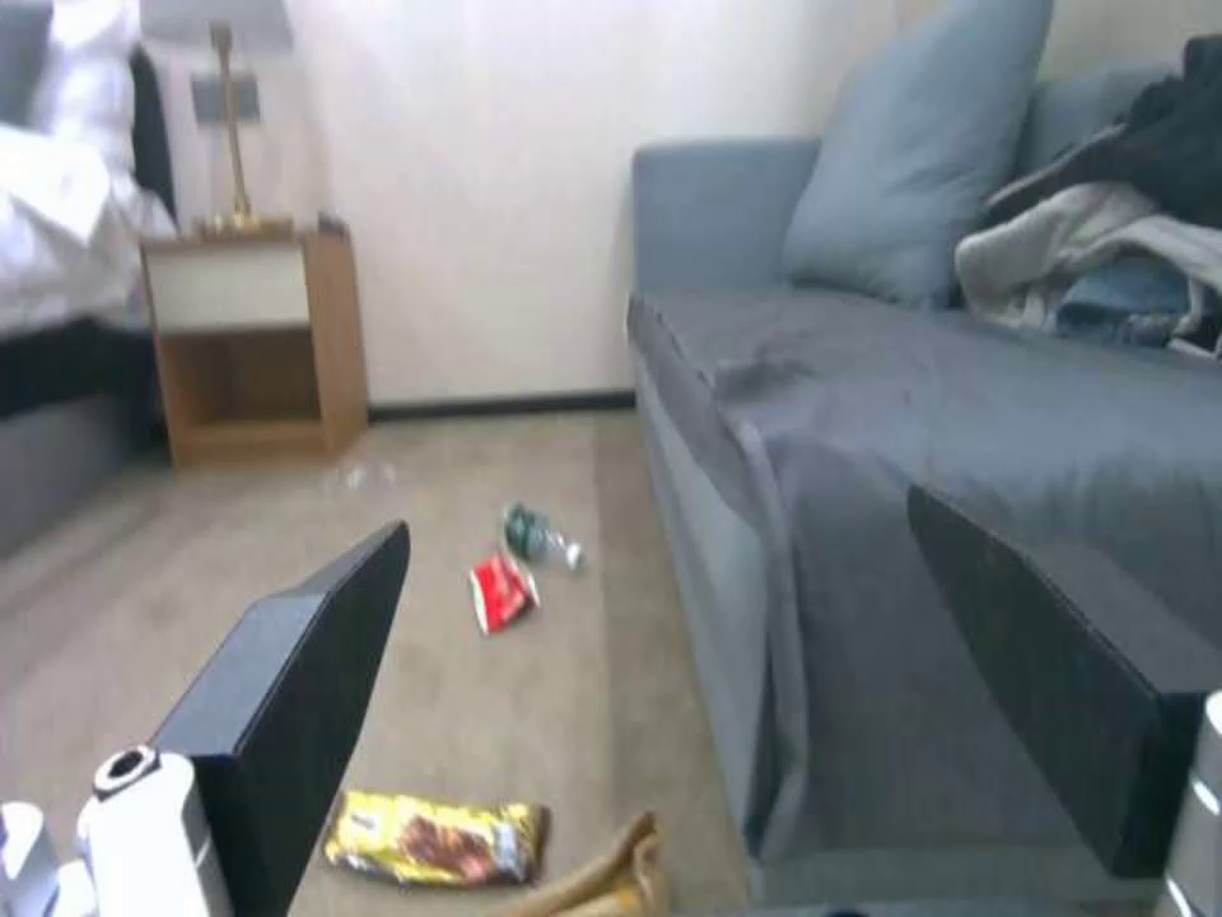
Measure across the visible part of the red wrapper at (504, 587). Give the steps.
Real size: about 8.9 cm
Opposite edges: (475, 607), (526, 573)
Size in pixels = sqrt((526 - 475)^2 + (607 - 573)^2) = 61 px
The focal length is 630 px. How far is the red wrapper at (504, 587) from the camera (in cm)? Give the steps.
Distance = focal length * real size / size in pixels = 630 * 8.9 / 61 = 91.9 cm
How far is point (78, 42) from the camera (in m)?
1.526
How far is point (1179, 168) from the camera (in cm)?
69.3
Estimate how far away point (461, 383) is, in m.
1.912
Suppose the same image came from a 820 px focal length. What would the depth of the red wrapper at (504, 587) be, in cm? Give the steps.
Distance = focal length * real size / size in pixels = 820 * 8.9 / 61 = 119.6 cm
